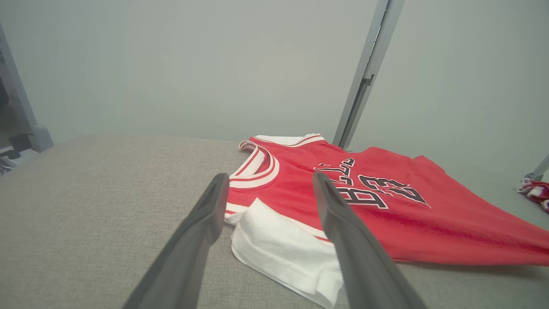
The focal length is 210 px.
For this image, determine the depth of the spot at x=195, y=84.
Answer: That's 0.600 meters.
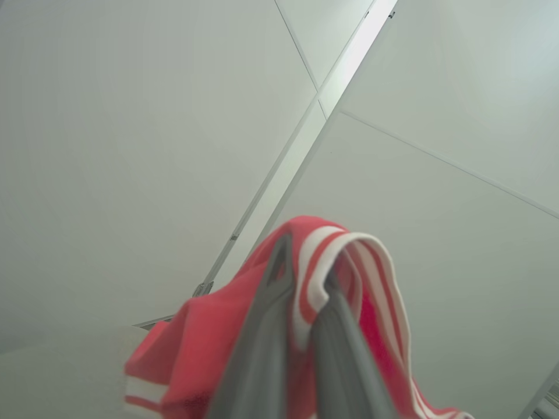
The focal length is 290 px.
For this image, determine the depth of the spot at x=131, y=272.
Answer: That's 0.911 meters.
